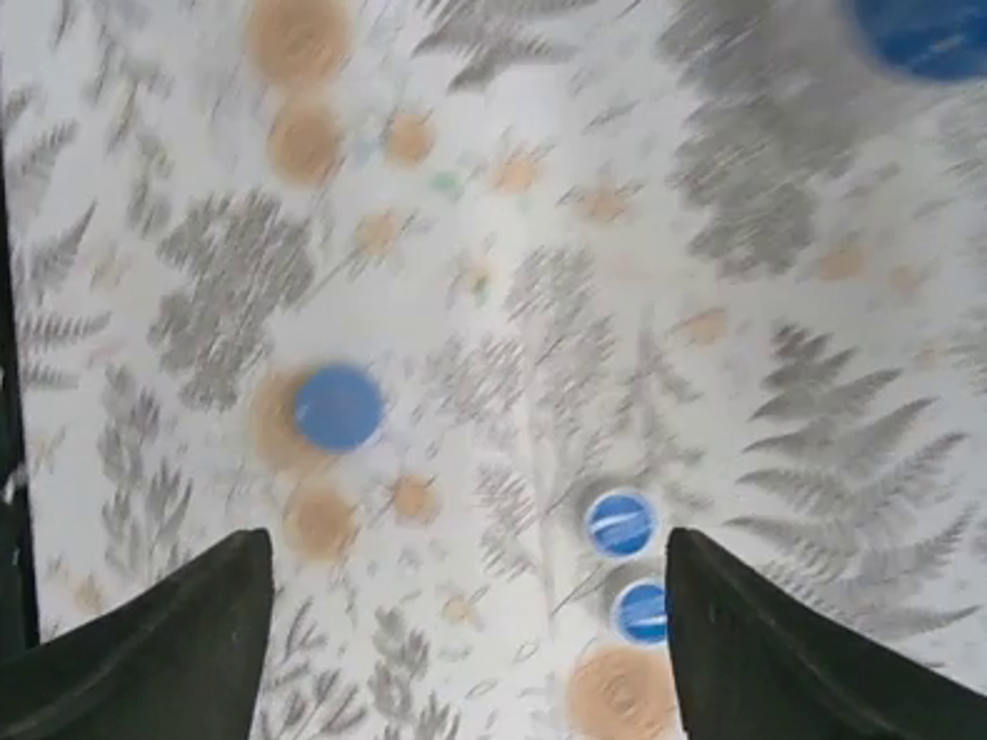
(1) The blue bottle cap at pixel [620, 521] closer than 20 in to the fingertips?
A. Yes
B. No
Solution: A. Yes
